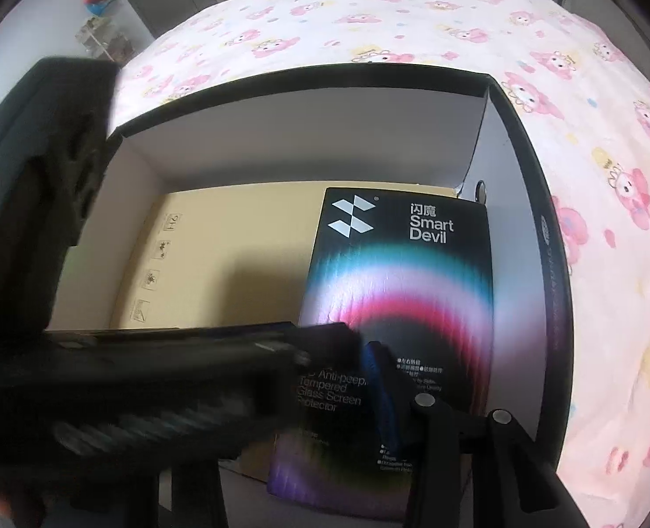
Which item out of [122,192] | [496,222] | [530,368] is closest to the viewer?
[530,368]

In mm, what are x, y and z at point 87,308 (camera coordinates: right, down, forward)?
(-206, 36, 166)

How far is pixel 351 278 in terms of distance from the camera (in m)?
0.141

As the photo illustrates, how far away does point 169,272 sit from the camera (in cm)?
19.1

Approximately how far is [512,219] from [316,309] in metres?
0.108

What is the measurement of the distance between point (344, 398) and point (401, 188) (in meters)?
0.142

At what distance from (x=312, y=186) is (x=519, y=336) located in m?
0.159

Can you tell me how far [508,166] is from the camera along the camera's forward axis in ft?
0.338

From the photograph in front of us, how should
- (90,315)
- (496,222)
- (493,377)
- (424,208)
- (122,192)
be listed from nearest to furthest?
(493,377), (496,222), (424,208), (90,315), (122,192)

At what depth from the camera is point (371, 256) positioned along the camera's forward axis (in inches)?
5.62

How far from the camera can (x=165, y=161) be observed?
0.709 feet

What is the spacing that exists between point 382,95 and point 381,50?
9.82 inches

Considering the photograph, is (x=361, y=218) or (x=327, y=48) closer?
(x=361, y=218)

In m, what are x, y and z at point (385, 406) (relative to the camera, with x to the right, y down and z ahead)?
(0.020, 0.045, 0.076)

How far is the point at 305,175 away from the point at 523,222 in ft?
0.554

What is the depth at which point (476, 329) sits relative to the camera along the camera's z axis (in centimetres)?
11.8

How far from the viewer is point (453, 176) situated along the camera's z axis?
186 millimetres

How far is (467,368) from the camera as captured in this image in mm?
112

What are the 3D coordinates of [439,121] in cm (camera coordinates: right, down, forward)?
(7.3, -9.1, 14.4)

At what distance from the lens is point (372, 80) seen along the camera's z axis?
0.129m

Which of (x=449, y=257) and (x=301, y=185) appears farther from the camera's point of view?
(x=301, y=185)

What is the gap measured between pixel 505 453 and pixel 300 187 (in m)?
0.190

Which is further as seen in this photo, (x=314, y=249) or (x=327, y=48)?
(x=327, y=48)
